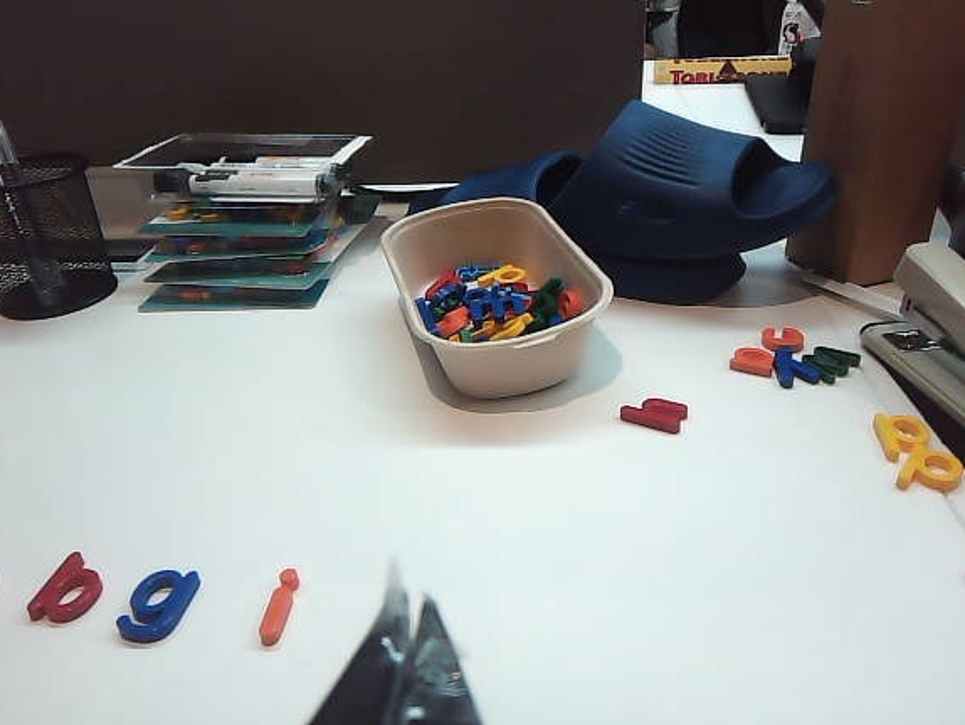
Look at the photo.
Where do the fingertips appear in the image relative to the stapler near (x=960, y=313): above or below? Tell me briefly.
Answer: In the image, the fingertips are below the stapler near (x=960, y=313).
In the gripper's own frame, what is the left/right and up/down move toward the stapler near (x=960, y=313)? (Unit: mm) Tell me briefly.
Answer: Go 240 mm right and 116 mm down.
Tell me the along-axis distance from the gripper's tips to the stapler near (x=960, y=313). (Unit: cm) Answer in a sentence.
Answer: The along-axis distance from the fingertips to the stapler near (x=960, y=313) works out to 27.0 cm.
